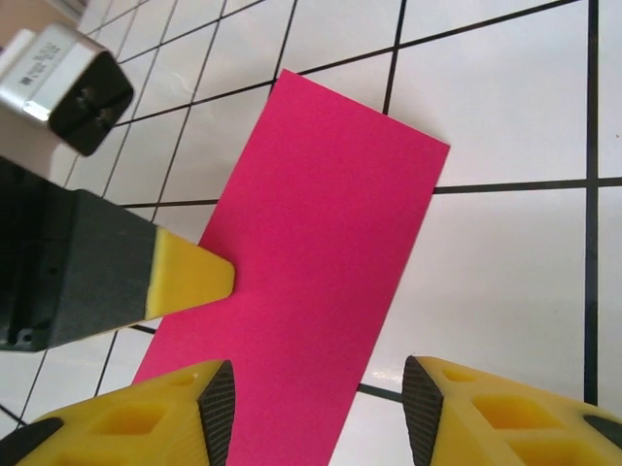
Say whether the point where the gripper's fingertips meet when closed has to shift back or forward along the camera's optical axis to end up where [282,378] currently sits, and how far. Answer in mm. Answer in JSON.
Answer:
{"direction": "forward", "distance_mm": 83}

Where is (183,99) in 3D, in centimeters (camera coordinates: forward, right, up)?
(36.3, -12.1, 13.1)

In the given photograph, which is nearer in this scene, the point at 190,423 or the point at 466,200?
the point at 190,423

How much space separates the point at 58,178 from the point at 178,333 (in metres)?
0.407

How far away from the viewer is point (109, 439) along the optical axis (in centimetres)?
5.9

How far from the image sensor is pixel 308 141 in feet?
0.619

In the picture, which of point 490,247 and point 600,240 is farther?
point 490,247

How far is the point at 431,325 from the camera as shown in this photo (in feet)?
0.564

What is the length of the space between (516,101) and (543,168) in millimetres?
40

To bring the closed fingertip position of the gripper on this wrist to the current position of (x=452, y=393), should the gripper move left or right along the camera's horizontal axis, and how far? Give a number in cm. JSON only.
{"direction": "right", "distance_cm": 2.4}

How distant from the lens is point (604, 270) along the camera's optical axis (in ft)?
0.474

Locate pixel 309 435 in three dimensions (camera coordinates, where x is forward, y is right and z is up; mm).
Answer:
(176, 0, -92)

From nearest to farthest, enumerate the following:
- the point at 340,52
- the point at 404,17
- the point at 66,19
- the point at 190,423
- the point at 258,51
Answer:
1. the point at 190,423
2. the point at 404,17
3. the point at 340,52
4. the point at 258,51
5. the point at 66,19

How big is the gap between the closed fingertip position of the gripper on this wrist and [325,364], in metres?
0.090

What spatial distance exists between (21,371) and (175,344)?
0.298 meters

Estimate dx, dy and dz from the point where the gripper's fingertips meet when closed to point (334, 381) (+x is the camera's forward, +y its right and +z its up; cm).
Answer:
(8.7, 0.9, -3.3)

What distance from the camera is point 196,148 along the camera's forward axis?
0.322 meters

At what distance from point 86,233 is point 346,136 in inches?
4.84

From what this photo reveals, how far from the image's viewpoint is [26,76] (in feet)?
0.491

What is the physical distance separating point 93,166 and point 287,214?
0.338 meters

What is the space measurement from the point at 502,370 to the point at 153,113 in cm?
37.9

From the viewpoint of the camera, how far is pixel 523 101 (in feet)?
0.602

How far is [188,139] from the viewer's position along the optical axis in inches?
13.17

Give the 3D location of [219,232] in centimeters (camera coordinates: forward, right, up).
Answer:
(17.8, -4.2, 0.2)

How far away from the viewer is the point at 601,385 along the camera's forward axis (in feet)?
0.440

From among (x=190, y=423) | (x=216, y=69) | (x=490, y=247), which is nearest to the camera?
(x=190, y=423)

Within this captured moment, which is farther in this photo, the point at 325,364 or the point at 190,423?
the point at 325,364
